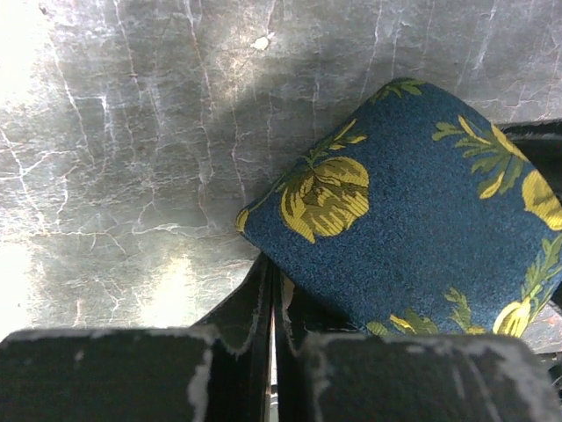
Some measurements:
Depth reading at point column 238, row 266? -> Maybe 14.8 cm.
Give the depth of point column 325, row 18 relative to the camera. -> Its depth is about 10.7 cm.
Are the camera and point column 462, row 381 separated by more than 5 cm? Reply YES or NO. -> NO.
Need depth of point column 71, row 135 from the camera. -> Its depth is about 10.1 cm.
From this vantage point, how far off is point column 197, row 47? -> Close to 10.0 cm.
